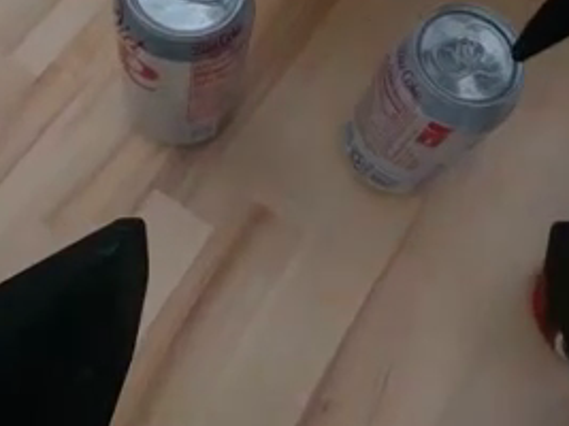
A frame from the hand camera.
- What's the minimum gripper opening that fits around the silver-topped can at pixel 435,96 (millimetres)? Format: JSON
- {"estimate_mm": 58}
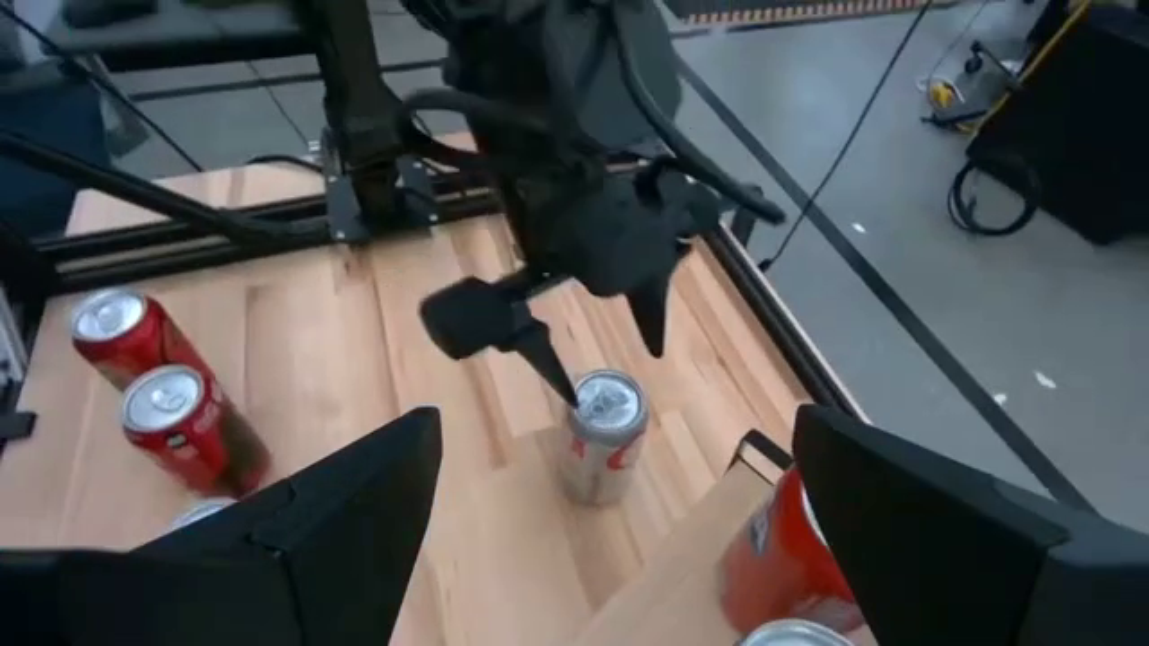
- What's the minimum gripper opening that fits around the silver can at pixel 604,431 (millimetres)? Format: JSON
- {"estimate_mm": 57}
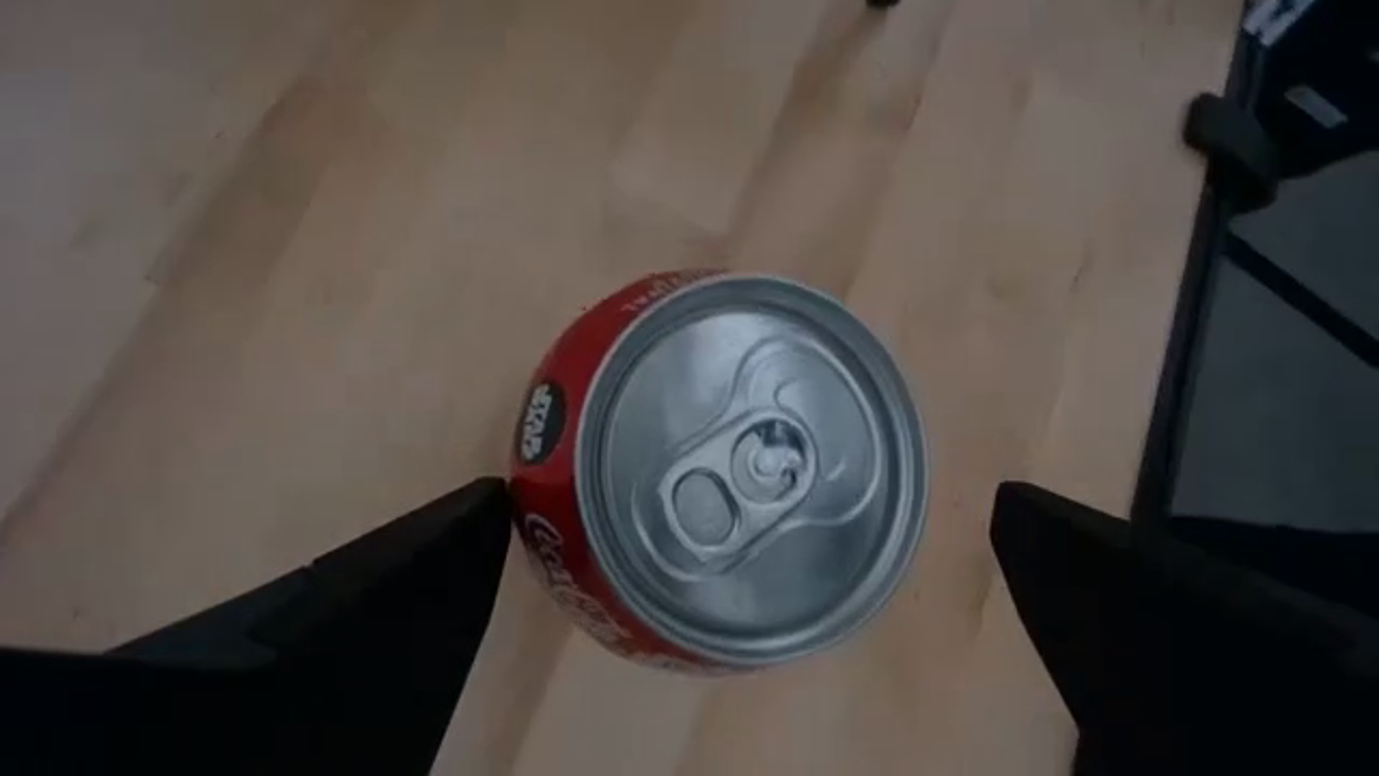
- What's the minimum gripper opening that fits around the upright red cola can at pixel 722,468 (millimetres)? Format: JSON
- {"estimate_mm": 63}
